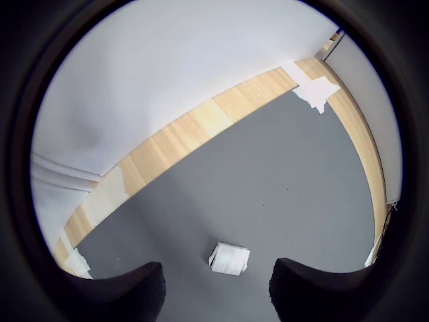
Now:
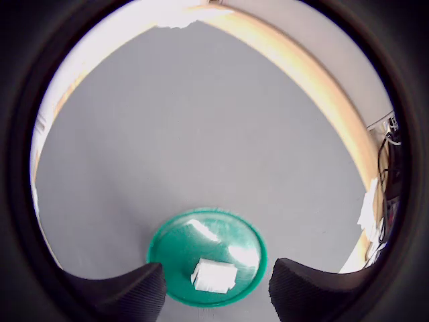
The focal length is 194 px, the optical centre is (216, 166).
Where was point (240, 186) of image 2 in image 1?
[336, 262]
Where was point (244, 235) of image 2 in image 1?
hidden
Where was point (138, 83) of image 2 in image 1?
[307, 195]
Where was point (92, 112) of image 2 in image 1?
[256, 219]
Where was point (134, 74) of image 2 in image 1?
[302, 181]
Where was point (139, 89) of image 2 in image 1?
[309, 203]
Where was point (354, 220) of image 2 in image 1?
[362, 263]
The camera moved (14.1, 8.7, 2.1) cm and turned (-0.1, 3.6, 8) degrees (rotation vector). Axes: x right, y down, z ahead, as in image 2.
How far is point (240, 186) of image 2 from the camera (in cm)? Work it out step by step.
In image 1: (336, 262)
Lens distortion: too large to triangulate
Estimated depth ≈ 13.1 cm
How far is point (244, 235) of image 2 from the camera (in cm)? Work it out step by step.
In image 1: hidden, so can't triangulate
Estimated depth ≈ 12.0 cm
